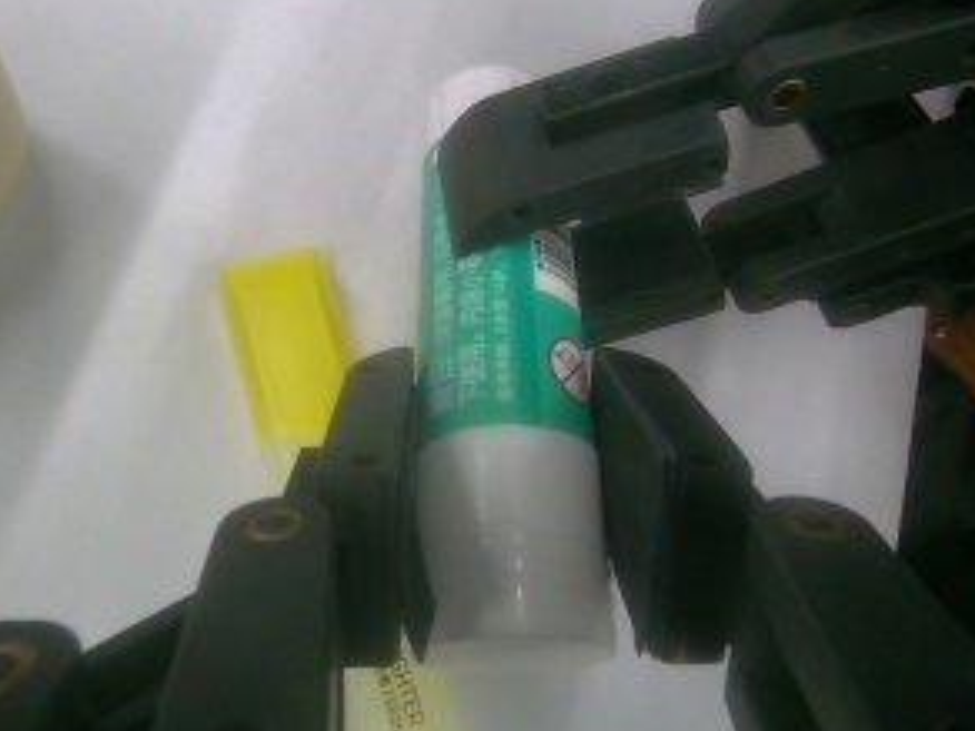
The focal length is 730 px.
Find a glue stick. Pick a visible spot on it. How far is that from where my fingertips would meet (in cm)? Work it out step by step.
Where the fingertips would meet: at (496, 412), depth ≈ 11.4 cm
Glue stick: at (505, 465), depth ≈ 8.5 cm
Forward = object depth − fingertip depth = 8.5 − 11.4 = -2.9 cm
Right of the fingertips ≈ -0.1 cm
Down from the fingertips ≈ 0.4 cm
Total distance = √(forward² + right² + down²) = √((-2.9)² + (-0.1)² + 0.4²) = 2.9 cm
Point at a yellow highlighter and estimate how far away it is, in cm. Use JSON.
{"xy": [278, 295], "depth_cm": 15.2}
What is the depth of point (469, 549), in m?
0.083
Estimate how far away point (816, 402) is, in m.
0.195
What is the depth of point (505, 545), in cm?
8.2
